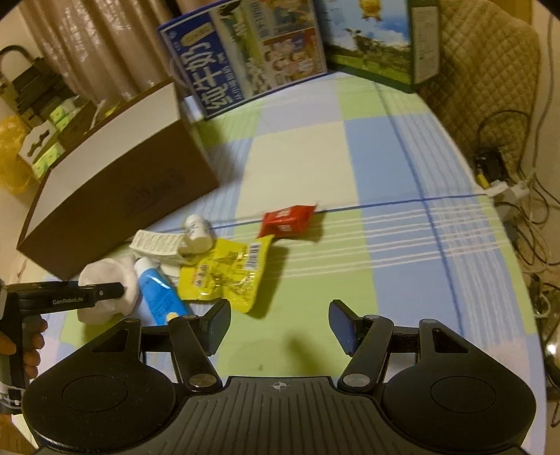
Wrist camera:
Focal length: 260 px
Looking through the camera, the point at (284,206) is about 30.5 cm away.
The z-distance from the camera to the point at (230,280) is 24.8 cm.
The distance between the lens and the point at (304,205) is 29.8 cm.
